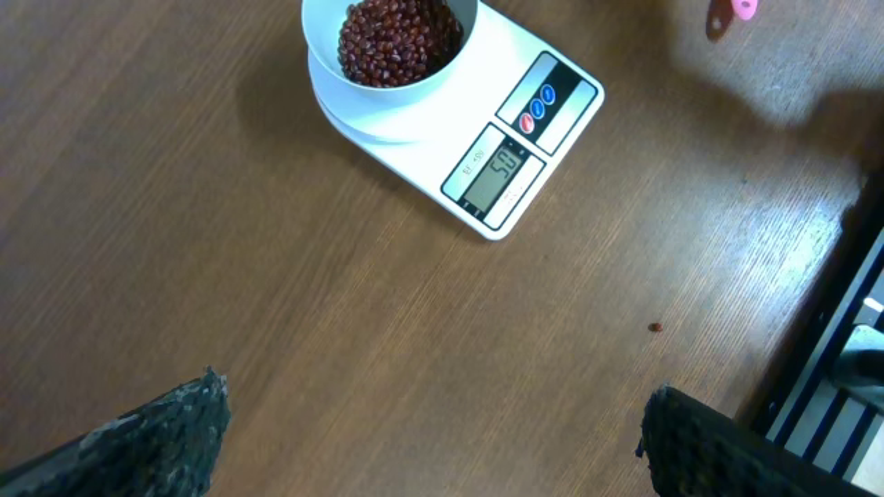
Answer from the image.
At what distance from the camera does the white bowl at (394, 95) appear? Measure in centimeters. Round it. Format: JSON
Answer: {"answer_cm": 30}
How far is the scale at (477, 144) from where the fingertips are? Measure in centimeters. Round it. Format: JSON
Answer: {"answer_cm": 28}
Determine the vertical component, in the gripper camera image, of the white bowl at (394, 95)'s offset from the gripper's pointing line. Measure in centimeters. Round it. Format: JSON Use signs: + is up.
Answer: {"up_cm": 3}
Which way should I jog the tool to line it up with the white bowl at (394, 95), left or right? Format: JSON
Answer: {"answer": "left"}
